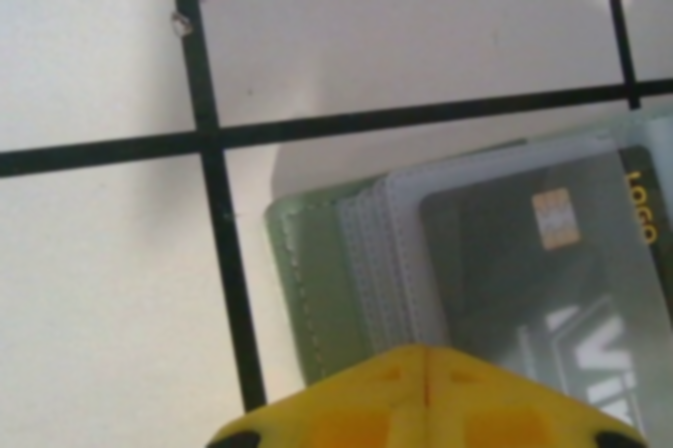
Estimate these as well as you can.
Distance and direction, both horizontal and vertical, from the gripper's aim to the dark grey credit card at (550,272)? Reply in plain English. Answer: The alignment correction needed for the dark grey credit card at (550,272) in the gripper's frame is 2.5 centimeters to the right and 1.0 centimeters up.
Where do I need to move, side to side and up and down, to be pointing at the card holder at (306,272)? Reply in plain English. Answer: The in-plane displacement between the gripper axis and the card holder at (306,272) amounts to 2.1 centimeters to the left and 1.4 centimeters up.
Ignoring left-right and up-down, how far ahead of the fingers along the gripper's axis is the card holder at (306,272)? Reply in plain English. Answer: The fingertips would draw level with the card holder at (306,272) after a forward move of 1.1 centimeters.
